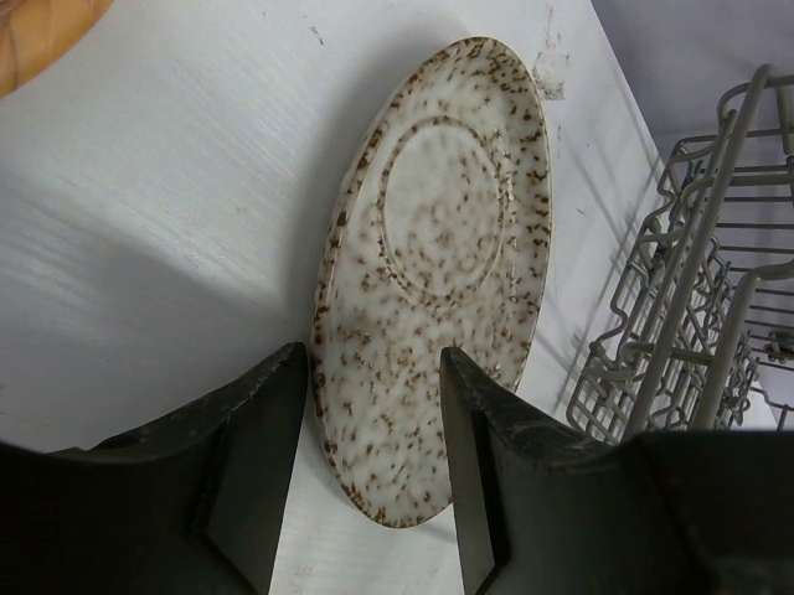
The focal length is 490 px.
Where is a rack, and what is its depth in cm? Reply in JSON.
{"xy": [674, 319], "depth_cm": 18.3}
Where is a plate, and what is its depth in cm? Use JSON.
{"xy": [437, 257], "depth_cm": 17.8}
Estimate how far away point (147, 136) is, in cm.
11.7
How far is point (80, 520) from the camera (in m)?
0.050
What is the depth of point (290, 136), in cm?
14.1
